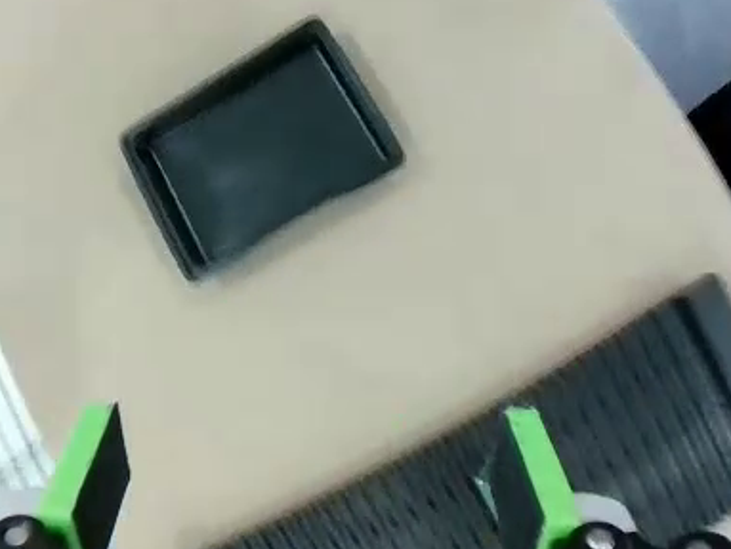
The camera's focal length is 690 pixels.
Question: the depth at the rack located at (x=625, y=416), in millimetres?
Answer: 469 mm.

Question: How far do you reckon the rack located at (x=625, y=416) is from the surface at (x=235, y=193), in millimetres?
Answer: 344 mm.

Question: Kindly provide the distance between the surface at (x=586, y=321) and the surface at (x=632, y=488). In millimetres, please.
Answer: 132 mm.

